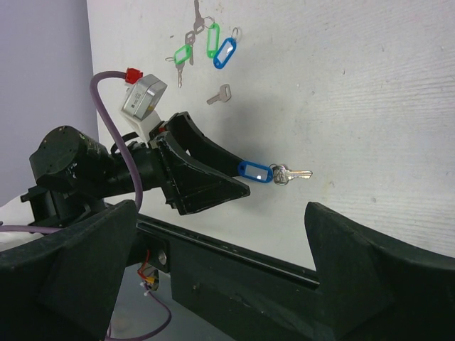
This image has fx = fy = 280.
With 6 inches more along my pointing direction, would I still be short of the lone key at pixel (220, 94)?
Yes

